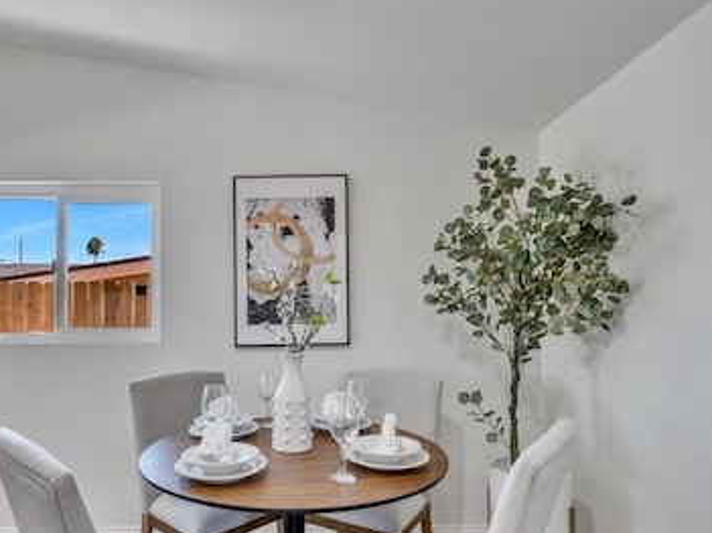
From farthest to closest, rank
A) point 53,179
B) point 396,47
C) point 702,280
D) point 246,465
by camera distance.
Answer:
point 53,179 > point 396,47 > point 702,280 > point 246,465

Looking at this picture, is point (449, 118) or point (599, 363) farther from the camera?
point (449, 118)

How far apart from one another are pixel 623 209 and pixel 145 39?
228 cm

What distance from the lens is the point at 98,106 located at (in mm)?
2685

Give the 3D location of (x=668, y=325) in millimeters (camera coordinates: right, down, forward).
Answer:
(1118, 223, 1952)

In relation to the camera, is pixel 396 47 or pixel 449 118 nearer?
pixel 396 47

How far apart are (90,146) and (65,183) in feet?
0.79

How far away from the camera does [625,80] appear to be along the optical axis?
2.21 metres

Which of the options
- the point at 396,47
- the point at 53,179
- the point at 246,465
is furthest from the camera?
the point at 53,179

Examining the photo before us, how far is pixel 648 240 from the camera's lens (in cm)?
205

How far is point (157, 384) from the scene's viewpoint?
217 cm

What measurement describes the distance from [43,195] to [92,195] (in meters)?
0.28

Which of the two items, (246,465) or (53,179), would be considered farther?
(53,179)

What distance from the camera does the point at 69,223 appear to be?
2.67 meters

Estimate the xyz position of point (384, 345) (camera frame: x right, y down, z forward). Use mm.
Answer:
(135, 439, 2743)

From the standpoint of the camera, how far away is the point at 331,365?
106 inches

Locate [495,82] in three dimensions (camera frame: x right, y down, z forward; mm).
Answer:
(608, -822, 2398)

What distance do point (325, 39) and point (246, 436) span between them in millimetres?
1674

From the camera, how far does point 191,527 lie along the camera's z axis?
1.77 meters

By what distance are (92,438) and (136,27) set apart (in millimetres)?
2091

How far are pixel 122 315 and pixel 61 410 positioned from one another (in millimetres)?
602

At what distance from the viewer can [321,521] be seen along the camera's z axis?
1980mm

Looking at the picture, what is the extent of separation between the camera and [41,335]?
2589mm
